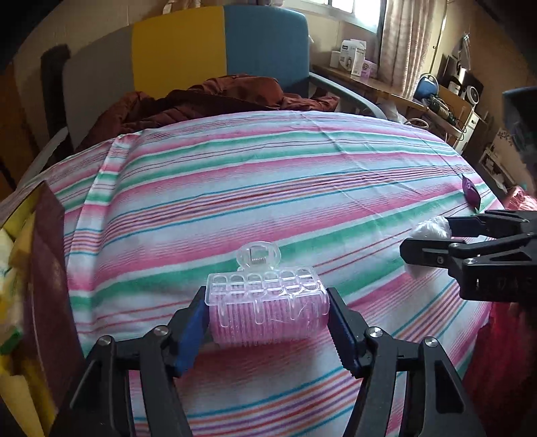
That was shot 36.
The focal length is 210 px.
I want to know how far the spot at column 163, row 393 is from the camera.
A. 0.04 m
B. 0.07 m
A.
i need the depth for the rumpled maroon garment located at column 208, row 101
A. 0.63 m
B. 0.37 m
B.
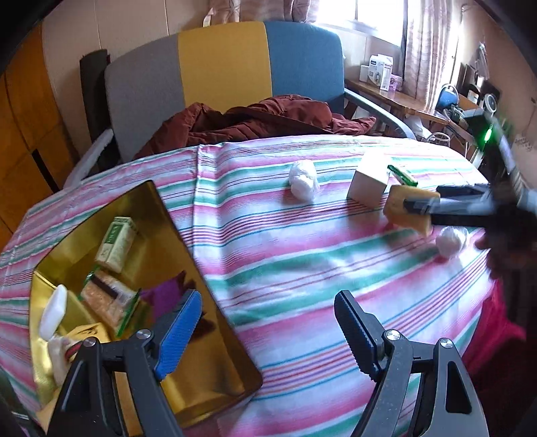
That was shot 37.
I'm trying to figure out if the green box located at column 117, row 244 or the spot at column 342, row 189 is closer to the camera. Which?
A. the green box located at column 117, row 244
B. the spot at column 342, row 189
A.
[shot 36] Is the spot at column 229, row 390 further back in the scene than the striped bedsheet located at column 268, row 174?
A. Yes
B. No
B.
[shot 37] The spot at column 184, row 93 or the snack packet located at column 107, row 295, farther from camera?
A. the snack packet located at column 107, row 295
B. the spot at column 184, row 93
B.
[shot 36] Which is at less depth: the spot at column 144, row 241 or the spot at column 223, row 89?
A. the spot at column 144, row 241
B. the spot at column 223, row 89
A.
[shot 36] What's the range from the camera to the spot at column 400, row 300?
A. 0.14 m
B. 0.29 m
A.
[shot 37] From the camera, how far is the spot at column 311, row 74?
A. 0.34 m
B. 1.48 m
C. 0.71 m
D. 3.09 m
C.
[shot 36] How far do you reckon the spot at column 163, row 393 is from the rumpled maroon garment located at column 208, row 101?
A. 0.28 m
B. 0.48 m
B.
